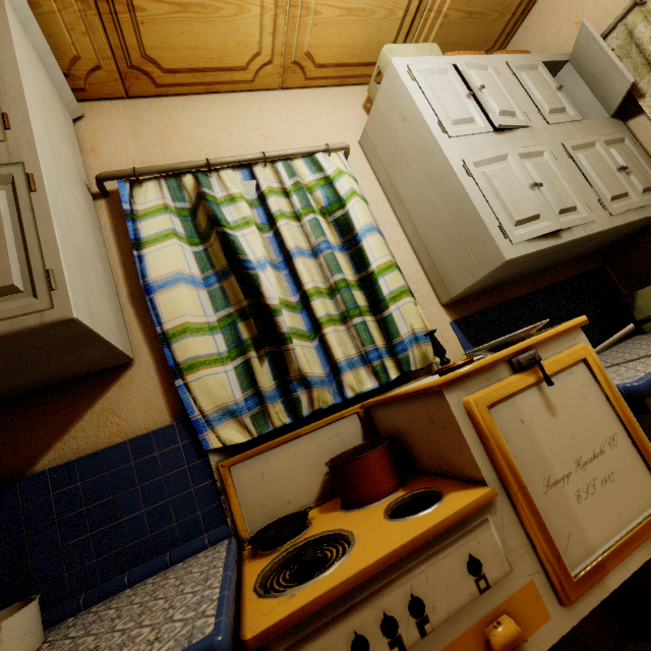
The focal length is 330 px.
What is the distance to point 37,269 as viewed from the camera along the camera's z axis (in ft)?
2.82

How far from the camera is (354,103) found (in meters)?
2.08

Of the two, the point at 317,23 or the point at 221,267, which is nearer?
the point at 221,267

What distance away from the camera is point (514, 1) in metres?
2.01

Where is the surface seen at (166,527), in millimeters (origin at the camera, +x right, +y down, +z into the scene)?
(-550, 697, 1124)

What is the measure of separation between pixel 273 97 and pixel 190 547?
2.27 meters

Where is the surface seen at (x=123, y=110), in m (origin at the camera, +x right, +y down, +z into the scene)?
(-1.03, -1.10, 1.67)

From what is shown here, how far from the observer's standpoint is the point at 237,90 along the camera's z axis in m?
1.87

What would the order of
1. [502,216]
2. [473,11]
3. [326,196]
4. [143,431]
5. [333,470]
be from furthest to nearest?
1. [473,11]
2. [326,196]
3. [502,216]
4. [143,431]
5. [333,470]

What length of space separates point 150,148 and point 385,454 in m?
1.79

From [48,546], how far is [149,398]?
0.52 meters

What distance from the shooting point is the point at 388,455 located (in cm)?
109

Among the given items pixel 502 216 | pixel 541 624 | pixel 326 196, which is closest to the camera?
pixel 541 624

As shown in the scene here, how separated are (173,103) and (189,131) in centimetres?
21

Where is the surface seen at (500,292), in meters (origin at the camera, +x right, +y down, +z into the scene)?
(1.00, -0.19, 1.85)

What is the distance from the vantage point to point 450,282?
1.62m

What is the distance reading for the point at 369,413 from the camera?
1.38 metres

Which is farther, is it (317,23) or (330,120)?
(330,120)

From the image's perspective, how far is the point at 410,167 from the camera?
5.36 ft

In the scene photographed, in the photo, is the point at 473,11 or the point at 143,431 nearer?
the point at 143,431

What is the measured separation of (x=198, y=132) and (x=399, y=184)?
110cm

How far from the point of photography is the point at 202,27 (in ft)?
5.04

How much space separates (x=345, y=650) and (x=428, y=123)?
1.78 meters
